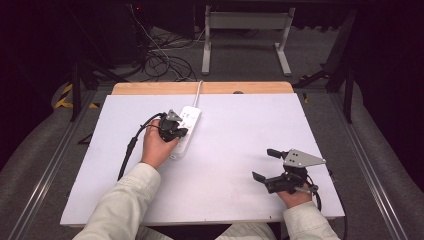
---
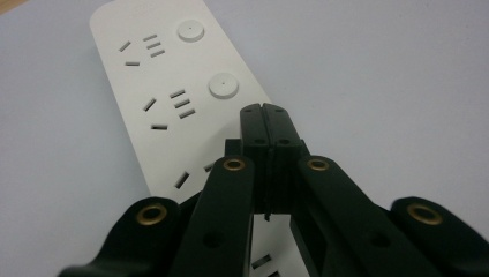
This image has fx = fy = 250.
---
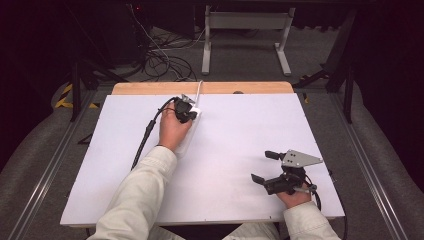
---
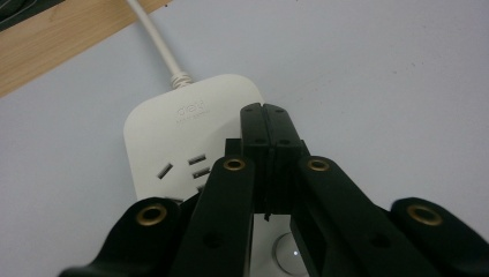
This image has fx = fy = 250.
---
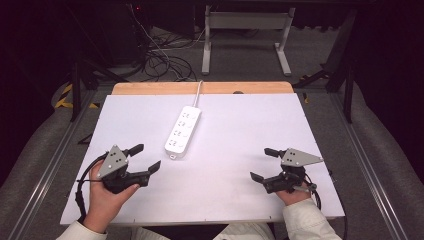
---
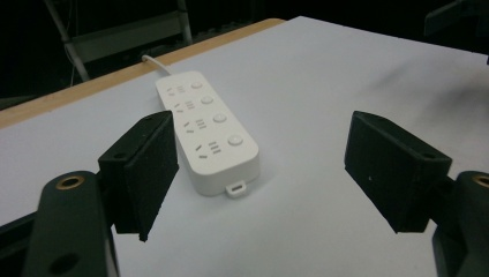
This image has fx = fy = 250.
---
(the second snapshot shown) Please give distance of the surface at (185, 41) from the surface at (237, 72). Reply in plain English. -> About 3.6 cm, straight-line.
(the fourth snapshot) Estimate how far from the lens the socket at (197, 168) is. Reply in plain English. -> Approximately 10.9 cm.
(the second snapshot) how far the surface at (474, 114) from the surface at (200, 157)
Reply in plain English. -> Looks like 17.0 cm.
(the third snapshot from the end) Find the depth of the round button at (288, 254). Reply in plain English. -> Estimated at 9.4 cm.
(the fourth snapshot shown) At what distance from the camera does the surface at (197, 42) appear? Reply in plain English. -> I'd say 18.3 cm.
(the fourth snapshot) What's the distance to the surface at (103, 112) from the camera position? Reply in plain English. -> 15.9 cm from the camera.
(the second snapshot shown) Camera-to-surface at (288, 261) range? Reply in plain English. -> It's 8.9 cm away.
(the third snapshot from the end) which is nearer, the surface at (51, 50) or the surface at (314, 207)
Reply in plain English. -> Going with the surface at (314, 207).
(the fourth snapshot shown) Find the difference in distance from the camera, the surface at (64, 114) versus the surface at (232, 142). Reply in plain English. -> The surface at (64, 114) sits 6.5 cm further back.
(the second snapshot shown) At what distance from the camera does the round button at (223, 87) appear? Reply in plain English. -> I'd estimate 12.5 cm.
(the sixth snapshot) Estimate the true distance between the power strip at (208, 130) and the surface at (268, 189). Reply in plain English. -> Around 8.8 cm, point to point.
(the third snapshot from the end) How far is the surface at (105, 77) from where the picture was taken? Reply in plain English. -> 17.1 cm or so.
